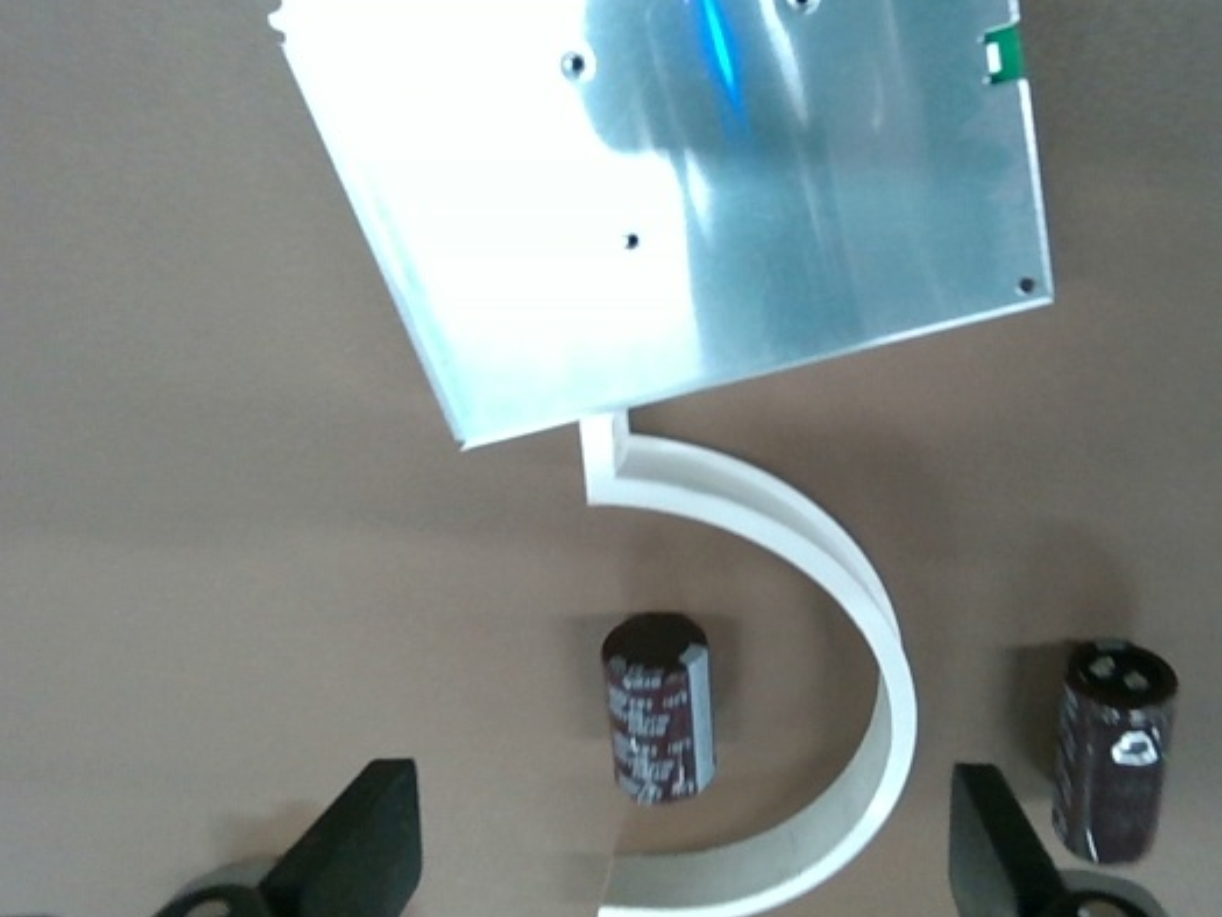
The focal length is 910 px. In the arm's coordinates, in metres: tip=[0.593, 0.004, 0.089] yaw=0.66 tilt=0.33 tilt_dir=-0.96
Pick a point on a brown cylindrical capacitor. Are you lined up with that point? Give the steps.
Brown cylindrical capacitor: at (657, 648)
Going straight down, the gripper lands at: (707, 549)
Offset right in the image ≈ -0.014 m
Offset up in the image ≈ -0.021 m
Image right, in the arm's axes = (cos(yaw), sin(yaw)) = (cos(0.66), sin(0.66)) = (0.790, 0.613)
Image up, in the arm's axes = (-sin(yaw), cos(yaw)) = (-0.613, 0.790)
Move = offset right · image right + offset up · image up = -0.014 · (0.790, 0.613) + (-0.021) · (-0.613, 0.790) = (0.002, -0.025) m
Target = tip + move = (0.593, 0.004) + (0.002, -0.025) = (0.595, -0.021) m
Distance to move = √(0.002² + (-0.025)²) = 0.025 m
Lined up (within 0.02 m)? 0.025 ≥ 0.02, so no
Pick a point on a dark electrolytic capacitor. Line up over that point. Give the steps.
Dark electrolytic capacitor: at (1118, 683)
Going straight down, the gripper lands at: (707, 549)
Offset right in the image ≈ 0.115 m
Offset up in the image ≈ -0.035 m
Image right, in the arm's axes = (cos(yaw), sin(yaw)) = (cos(0.66), sin(0.66)) = (0.790, 0.613)
Image up, in the arm's axes = (-sin(yaw), cos(yaw)) = (-0.613, 0.790)
Move = offset right · image right + offset up · image up = 0.115 · (0.790, 0.613) + (-0.035) · (-0.613, 0.790) = (0.112, 0.043) m
Target = tip + move = (0.593, 0.004) + (0.112, 0.043) = (0.705, 0.047) m
Distance to move = √(0.112² + 0.043²) = 0.120 m
Lined up before the move (within 0.02 m)? 0.120 ≥ 0.02, so no
